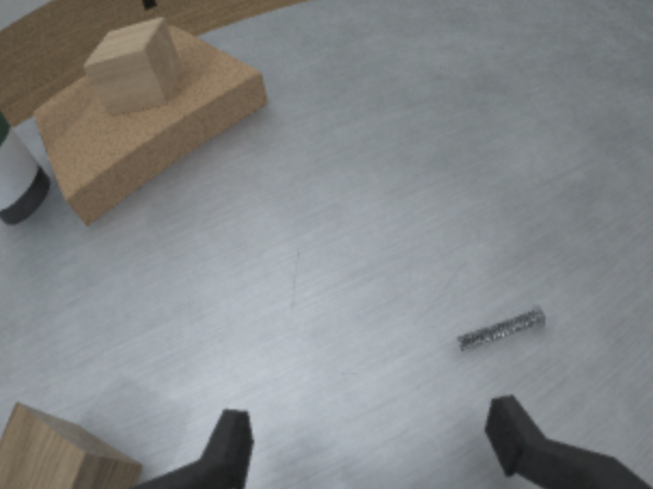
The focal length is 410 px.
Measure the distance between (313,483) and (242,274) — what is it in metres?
0.09

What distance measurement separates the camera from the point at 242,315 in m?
0.15

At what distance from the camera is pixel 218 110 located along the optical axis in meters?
0.20

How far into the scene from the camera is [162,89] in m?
0.19

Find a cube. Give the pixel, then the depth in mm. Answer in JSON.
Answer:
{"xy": [134, 67], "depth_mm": 177}

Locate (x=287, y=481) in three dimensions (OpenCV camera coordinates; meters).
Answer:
(-0.013, 0.078, 0.118)

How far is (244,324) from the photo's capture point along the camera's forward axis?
0.498 ft

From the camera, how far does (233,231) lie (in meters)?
0.18

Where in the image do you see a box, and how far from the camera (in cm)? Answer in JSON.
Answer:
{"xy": [147, 136], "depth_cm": 18.6}

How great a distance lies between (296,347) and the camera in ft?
0.48

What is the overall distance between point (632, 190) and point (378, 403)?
0.560ft

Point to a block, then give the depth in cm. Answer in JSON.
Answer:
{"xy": [57, 479], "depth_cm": 8.8}

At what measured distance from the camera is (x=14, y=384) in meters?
0.14

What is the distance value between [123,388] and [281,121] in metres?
0.15

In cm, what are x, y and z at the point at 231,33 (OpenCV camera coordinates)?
(-7.6, -16.7, 28.7)

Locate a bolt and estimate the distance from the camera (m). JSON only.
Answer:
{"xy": [509, 328], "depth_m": 0.134}

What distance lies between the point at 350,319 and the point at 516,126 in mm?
143

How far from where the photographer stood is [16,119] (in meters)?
1.59
